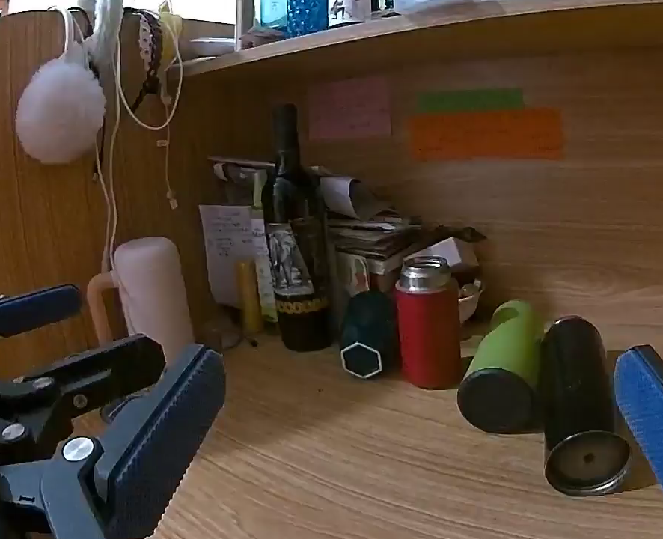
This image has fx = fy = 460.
Question: What depth does the camera see point (599, 532) at in centimeters?
Answer: That's 23.2 centimeters.

Question: Range to point (599, 247) in centimeters?
Answer: 49.7 centimeters from the camera.

Question: What distance separates point (208, 124) from the camera in centimeters?
Answer: About 64.1 centimeters from the camera.

Question: How far does the camera sit from point (486, 165) in centimeters?
Answer: About 55.8 centimeters from the camera.

Question: Point (486, 165) from point (208, 124), distance in centimeters?
Answer: That's roughly 40.0 centimeters.

Question: Please report the distance between the lens and point (100, 228). In centimeters, please.
Answer: The camera is 53.3 centimeters from point (100, 228).

